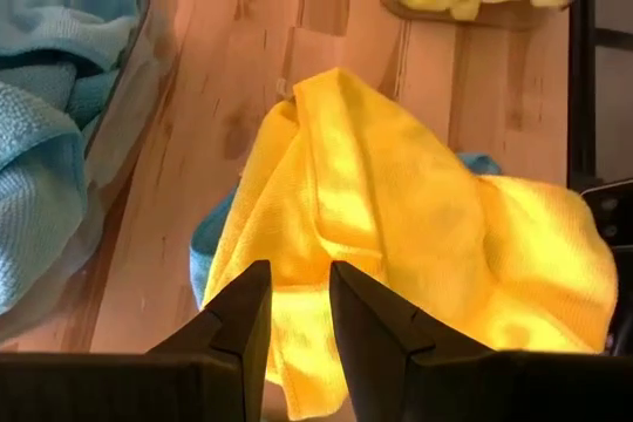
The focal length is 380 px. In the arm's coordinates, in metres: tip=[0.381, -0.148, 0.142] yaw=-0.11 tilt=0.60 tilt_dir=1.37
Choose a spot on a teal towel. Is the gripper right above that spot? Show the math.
Teal towel: pixel (205, 238)
Spot straight below the gripper: (276, 296)
Gap right in the picture ≈ -0.044 m
Gap up in the picture ≈ 0.038 m
Picture right, in the arm's axes = (cos(yaw), sin(yaw)) = (cos(-0.11), sin(-0.11)) = (0.994, -0.110)
Picture up, in the arm's axes = (-sin(yaw), cos(yaw)) = (0.110, 0.994)
Move = gap right × picture right + gap up × picture up = -0.044 × (0.994, -0.110) + 0.038 × (0.110, 0.994) = (-0.040, 0.043) m
New position = tip + move = (0.381, -0.148) + (-0.040, 0.043) = (0.341, -0.105) m
Length of the move = √((-0.040)² + 0.043²) = 0.059 m
Lined up (within 0.02 m)? 0.059 ≥ 0.02, so no
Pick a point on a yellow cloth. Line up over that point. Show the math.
Yellow cloth: pixel (359, 194)
Spot straight below the gripper: (276, 296)
Gap right in the picture ≈ 0.049 m
Gap up in the picture ≈ 0.060 m
Picture right, in the arm's axes = (cos(yaw), sin(yaw)) = (cos(-0.11), sin(-0.11)) = (0.994, -0.110)
Picture up, in the arm's axes = (-sin(yaw), cos(yaw)) = (0.110, 0.994)
Move = gap right × picture right + gap up × picture up = 0.049 × (0.994, -0.110) + 0.060 × (0.110, 0.994) = (0.055, 0.054) m
New position = tip + move = (0.381, -0.148) + (0.055, 0.054) = (0.436, -0.094) m
Length of the move = √(0.055² + 0.054²) = 0.077 m
Lined up before moving (within 0.02 m)? 0.077 ≥ 0.02, so no
